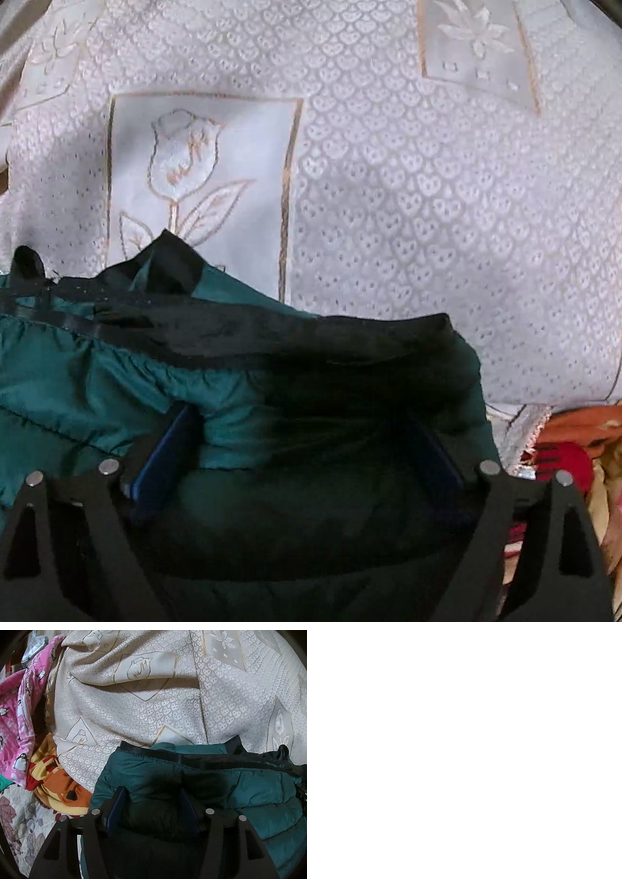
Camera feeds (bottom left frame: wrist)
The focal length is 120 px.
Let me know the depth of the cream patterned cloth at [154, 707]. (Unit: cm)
18.5 cm
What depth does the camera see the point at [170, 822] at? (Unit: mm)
92 mm
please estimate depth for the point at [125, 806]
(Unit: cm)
10.6 cm
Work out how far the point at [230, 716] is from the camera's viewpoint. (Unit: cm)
14.2 cm
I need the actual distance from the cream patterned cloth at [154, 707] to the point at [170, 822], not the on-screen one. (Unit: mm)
172 mm
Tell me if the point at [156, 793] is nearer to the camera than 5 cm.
no
